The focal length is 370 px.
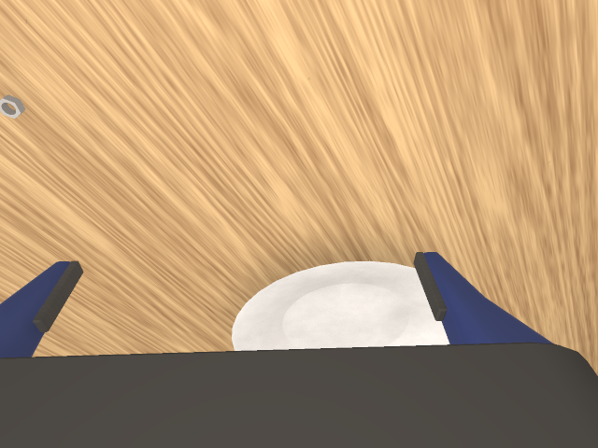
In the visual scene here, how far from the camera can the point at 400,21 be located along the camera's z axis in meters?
0.174

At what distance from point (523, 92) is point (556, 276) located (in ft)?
0.566

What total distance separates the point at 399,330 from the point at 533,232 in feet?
0.450

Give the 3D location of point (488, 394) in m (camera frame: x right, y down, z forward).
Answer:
(0.030, 0.027, 0.059)

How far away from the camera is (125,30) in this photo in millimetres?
174

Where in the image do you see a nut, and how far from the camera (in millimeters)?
[14,103], 189 millimeters

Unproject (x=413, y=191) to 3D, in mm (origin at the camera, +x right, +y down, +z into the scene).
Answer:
(73, -21, 239)

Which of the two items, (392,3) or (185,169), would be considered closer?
(392,3)

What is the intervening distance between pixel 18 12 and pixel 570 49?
0.857ft

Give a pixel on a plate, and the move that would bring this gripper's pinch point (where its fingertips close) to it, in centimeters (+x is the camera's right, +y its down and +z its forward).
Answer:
[339,310], offset (5.0, 6.0, 18.9)

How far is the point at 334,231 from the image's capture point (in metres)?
0.260

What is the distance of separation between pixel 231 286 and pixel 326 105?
0.163 m

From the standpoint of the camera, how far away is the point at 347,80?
0.628 ft

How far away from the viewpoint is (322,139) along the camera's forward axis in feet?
0.699

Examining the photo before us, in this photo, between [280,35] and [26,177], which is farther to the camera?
[26,177]

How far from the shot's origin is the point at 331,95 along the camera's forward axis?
0.644 feet

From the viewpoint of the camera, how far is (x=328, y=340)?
342mm

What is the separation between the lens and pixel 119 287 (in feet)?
0.960
